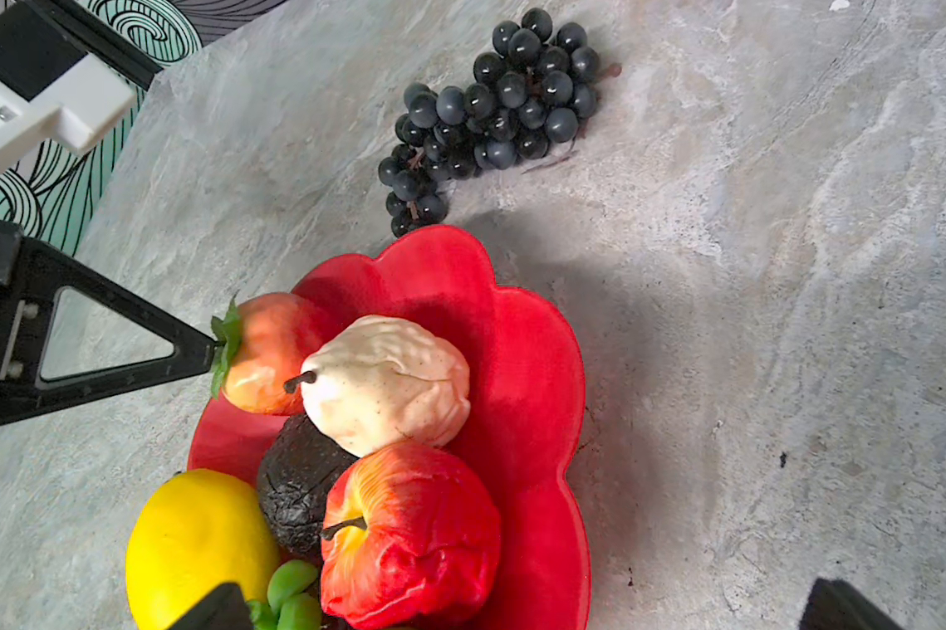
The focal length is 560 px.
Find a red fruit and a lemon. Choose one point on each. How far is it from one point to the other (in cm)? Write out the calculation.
Red fruit: at (411, 544), depth: about 20.8 cm
Lemon: at (200, 544), depth: about 25.5 cm
Difference across the image: about 10.7 cm
Depth difference = 25.5 - 20.8 = 4.7 cm
Distance = sqrt(difference across the image^2 + depth difference^2) = sqrt(10.7^2 + 4.7^2) = 11.7 cm
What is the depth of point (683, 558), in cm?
22.3
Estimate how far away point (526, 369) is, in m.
0.262
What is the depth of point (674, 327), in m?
0.261
